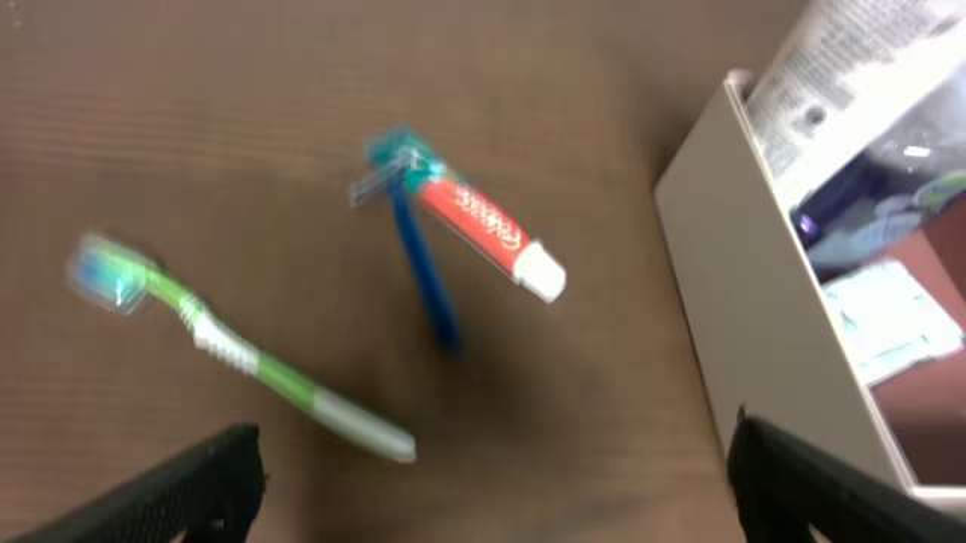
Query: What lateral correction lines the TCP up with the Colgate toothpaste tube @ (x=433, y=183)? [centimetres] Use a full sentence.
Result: The left-right offset of the Colgate toothpaste tube @ (x=433, y=183) with respect to the end effector is 3.0 cm to the left.
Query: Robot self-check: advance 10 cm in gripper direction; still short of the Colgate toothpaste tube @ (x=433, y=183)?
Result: Yes.
